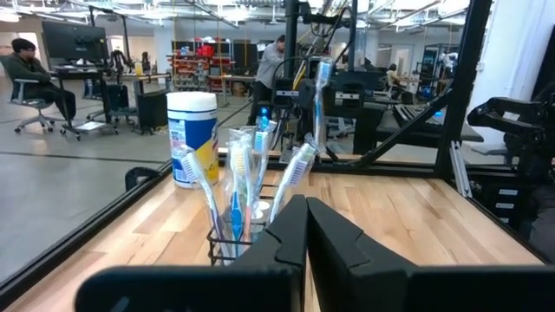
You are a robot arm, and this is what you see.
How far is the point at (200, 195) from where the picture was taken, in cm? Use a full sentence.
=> From the viewpoint of this photo, the point at (200, 195) is 68.9 cm away.
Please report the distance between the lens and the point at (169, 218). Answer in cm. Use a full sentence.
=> The estimated depth of the point at (169, 218) from the camera is 57.9 cm.
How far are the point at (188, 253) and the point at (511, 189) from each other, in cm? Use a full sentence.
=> The vector from the point at (188, 253) to the point at (511, 189) has a length of 95.1 cm.
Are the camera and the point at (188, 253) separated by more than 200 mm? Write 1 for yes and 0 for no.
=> 1
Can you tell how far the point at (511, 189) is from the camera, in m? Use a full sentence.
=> Looking through the camera, the point at (511, 189) is about 0.857 m away.
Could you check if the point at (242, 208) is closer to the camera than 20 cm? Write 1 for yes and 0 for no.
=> 0
